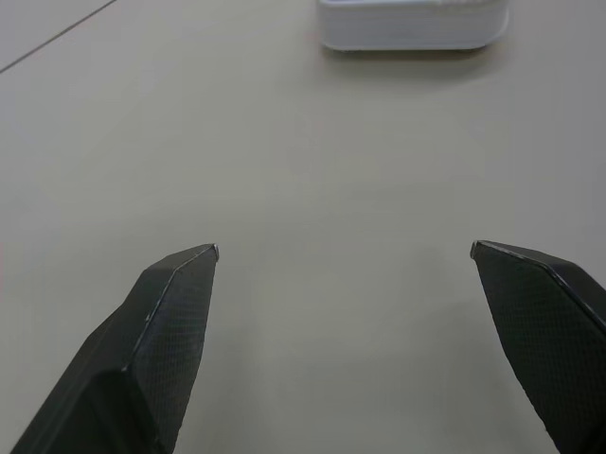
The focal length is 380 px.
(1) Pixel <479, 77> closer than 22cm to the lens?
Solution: Yes.
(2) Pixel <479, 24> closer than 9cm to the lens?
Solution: No.
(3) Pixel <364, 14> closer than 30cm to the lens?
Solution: Yes.
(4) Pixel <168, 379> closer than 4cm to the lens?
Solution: No.
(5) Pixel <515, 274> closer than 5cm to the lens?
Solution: No.
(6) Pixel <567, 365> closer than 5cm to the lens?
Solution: No.
